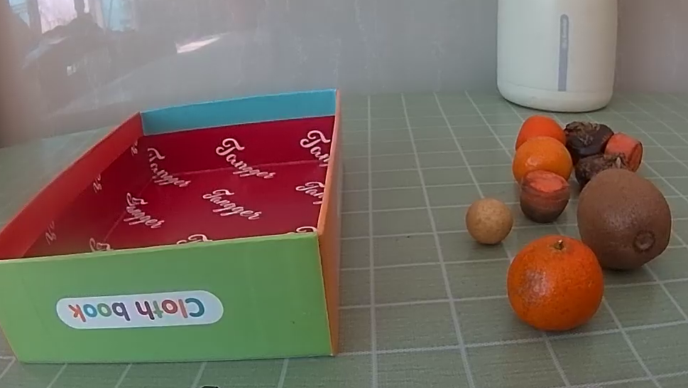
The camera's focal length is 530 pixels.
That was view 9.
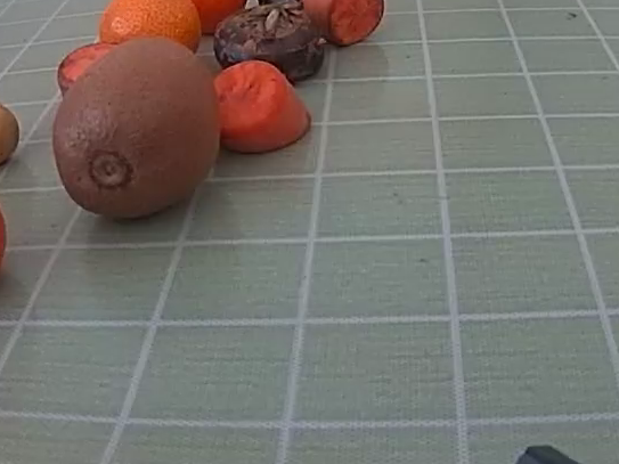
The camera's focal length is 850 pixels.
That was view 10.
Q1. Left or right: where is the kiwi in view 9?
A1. Right

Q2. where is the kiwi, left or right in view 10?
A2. Left

